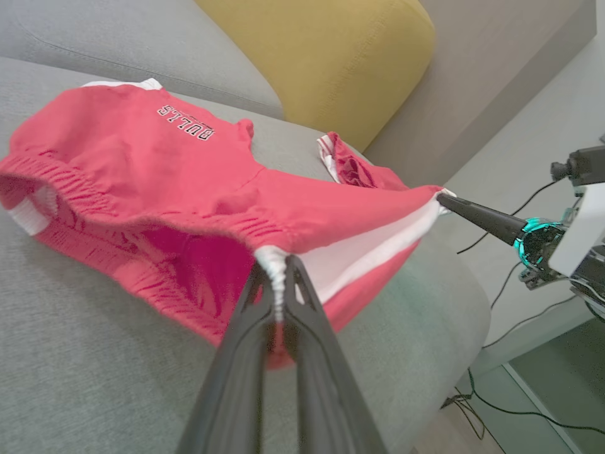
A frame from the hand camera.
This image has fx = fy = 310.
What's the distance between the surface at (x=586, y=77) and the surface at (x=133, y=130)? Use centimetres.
116.8 centimetres
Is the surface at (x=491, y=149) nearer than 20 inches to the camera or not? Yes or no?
No
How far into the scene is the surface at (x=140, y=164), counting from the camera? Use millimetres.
216 millimetres from the camera.
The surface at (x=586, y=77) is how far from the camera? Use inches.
34.9 inches.
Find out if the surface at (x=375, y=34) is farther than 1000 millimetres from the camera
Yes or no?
No
